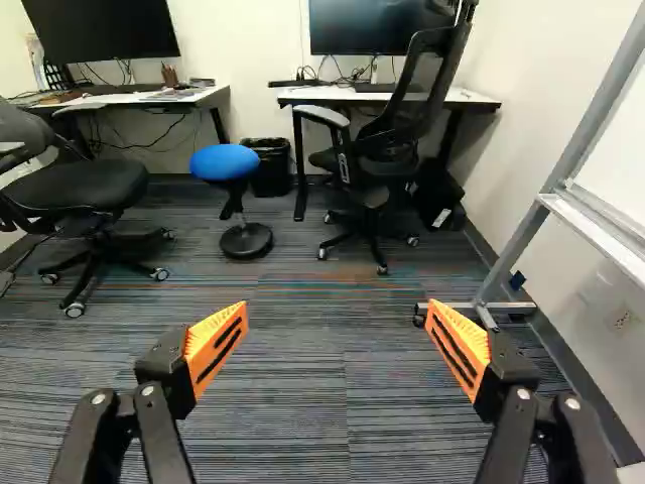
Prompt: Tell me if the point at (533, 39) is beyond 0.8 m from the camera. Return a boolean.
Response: True

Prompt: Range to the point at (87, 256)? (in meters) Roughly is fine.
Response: 1.3 m.

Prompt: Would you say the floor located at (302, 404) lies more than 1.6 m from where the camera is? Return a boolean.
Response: False

